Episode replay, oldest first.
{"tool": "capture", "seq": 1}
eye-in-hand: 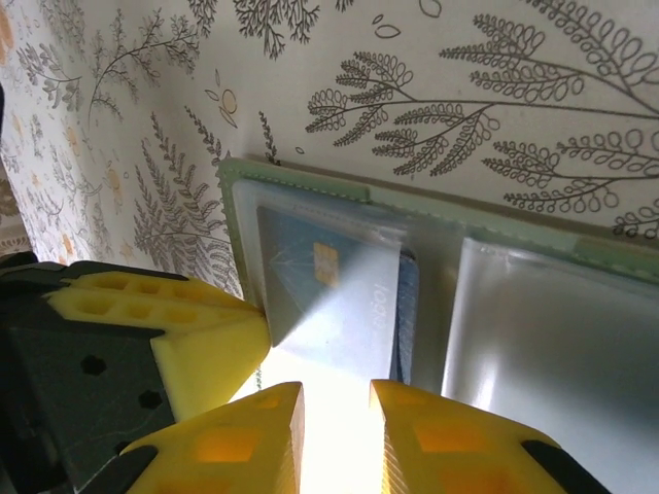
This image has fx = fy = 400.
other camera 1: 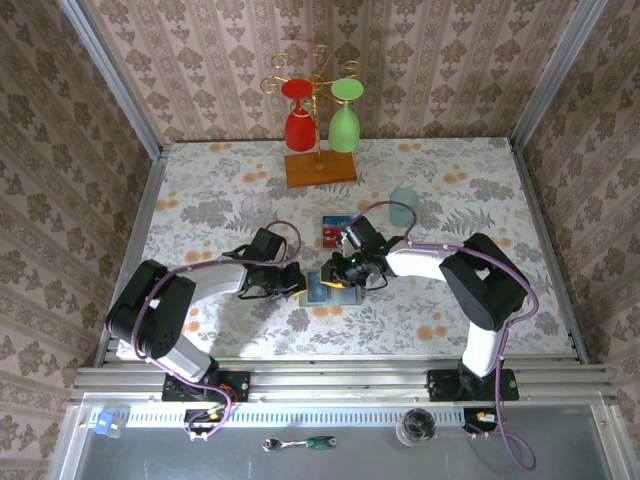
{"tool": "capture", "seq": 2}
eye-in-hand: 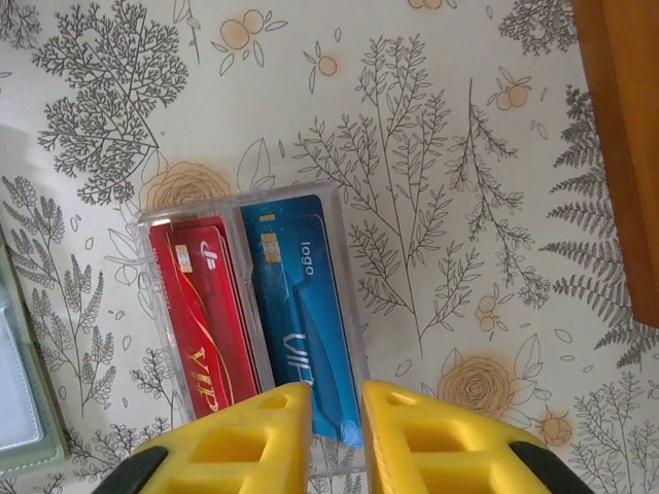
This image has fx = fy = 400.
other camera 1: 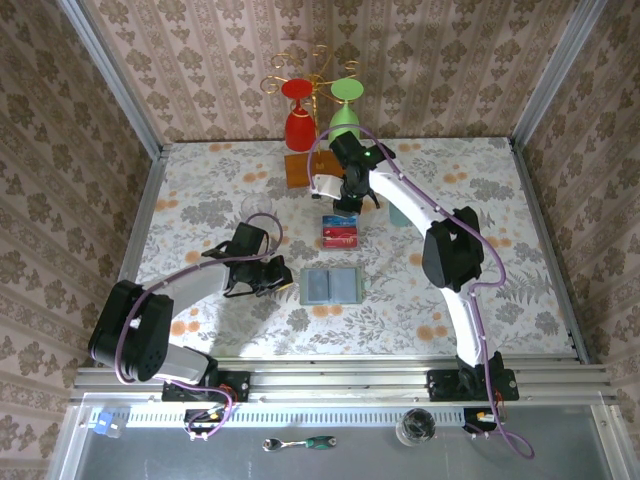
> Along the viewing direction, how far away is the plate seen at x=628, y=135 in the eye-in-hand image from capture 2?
19.1 cm
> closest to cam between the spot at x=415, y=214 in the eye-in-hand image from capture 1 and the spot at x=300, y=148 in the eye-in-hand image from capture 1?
the spot at x=415, y=214 in the eye-in-hand image from capture 1
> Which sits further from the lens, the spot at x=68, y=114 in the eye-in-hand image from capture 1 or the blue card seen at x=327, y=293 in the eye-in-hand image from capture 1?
the spot at x=68, y=114 in the eye-in-hand image from capture 1
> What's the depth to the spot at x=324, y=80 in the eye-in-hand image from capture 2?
18.2 cm
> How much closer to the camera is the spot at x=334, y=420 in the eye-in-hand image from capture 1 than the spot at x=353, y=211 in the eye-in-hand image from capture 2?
5.9 cm
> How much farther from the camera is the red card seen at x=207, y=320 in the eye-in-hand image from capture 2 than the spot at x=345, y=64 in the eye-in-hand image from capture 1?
6.2 cm
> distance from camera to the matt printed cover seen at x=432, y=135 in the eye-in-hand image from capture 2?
19.3 cm
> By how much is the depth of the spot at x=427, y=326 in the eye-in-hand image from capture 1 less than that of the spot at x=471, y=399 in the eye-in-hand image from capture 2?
12.1 cm
